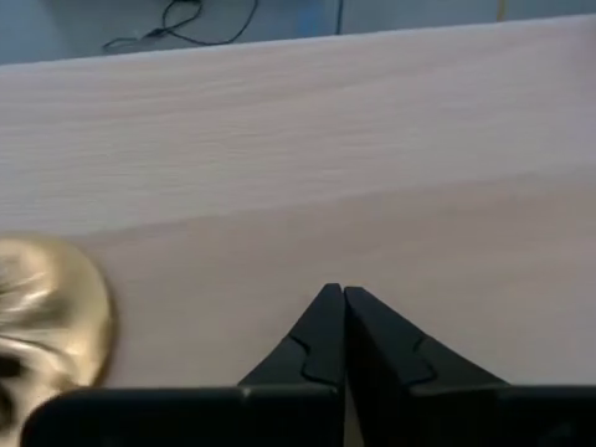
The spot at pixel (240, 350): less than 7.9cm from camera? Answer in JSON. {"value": false}
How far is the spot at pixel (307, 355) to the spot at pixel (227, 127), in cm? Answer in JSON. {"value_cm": 9.0}
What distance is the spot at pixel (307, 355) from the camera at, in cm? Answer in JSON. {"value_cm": 6.7}
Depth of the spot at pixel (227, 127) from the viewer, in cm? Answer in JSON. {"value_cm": 13.4}
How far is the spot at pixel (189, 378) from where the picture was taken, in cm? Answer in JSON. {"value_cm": 10.3}
